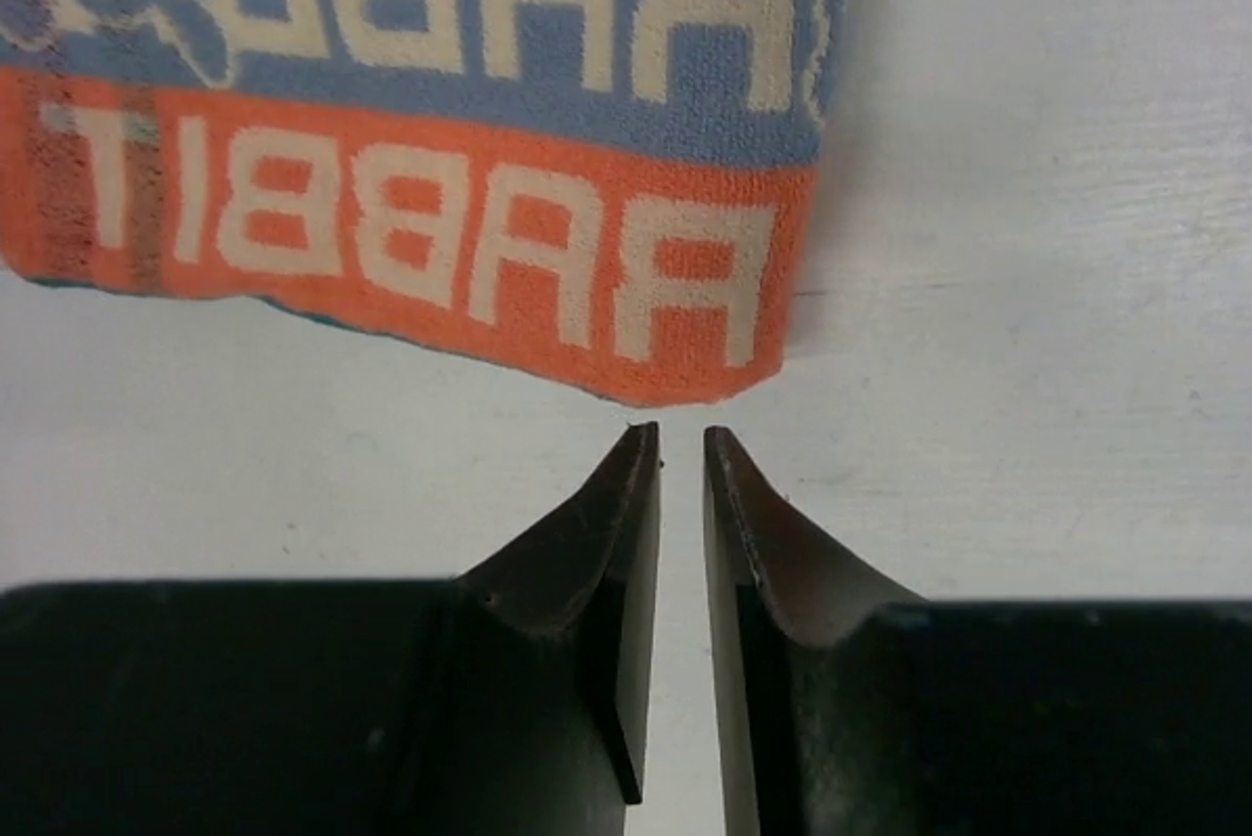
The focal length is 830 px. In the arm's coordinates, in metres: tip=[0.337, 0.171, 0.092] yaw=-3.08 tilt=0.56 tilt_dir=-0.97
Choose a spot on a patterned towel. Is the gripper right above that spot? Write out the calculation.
Patterned towel: at (467, 93)
Going straight down, the gripper lands at: (744, 345)
Offset right in the image ~ -0.069 m
Offset up in the image ~ 0.054 m
Image right, in the arm's axes = (cos(yaw), sin(yaw)) = (cos(-3.08), sin(-3.08)) = (-0.998, -0.062)
Image up, in the arm's axes = (-sin(yaw), cos(yaw)) = (0.062, -0.998)
Move = offset right * image right + offset up * image up = -0.069 * (-0.998, -0.062) + 0.054 * (0.062, -0.998) = (0.072, -0.050) m
Goal = tip + move = (0.337, 0.171) + (0.072, -0.050) = (0.409, 0.121) m
Distance to move = sqrt(0.072**2 + (-0.050)**2) = 0.088 m
Lined up (within 0.02 m)? 0.088 >= 0.02, so no
